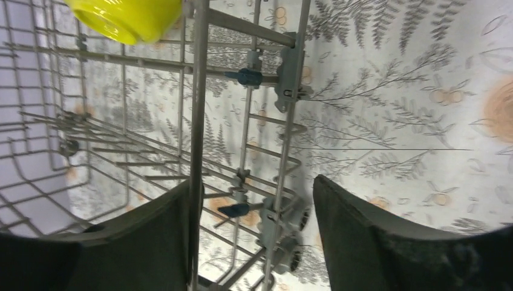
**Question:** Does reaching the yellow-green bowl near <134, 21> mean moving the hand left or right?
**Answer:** left

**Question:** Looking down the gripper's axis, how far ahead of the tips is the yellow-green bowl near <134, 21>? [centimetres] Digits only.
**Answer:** 15.5

